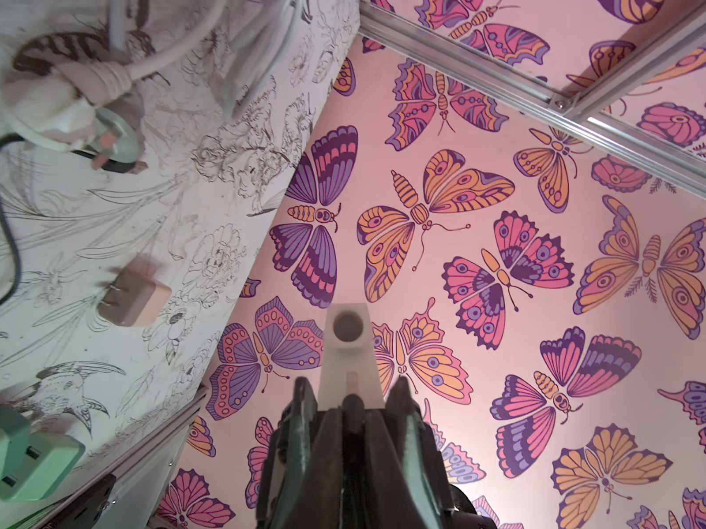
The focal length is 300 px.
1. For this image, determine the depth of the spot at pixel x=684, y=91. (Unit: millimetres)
The camera is 404 mm from the spot at pixel x=684, y=91.
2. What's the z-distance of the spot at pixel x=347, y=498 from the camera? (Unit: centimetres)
About 8.0 cm from the camera.
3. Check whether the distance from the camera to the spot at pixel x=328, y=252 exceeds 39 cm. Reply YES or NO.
YES.
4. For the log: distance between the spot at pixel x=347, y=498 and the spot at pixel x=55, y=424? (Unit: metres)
roughly 0.334 m
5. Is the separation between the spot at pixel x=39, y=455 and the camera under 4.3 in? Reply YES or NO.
NO.
